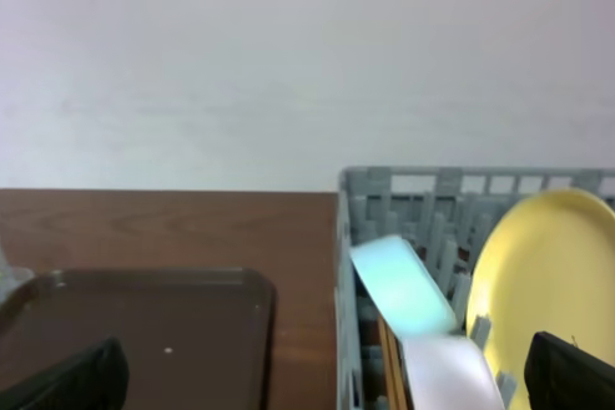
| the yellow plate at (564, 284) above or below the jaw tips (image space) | above |
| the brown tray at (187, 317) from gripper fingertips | 15.1 inches |
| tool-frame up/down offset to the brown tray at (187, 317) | 8.2 inches down |
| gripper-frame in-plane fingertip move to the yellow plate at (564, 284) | 7.5 inches to the right; 4.1 inches down |
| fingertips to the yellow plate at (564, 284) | 11.4 inches |
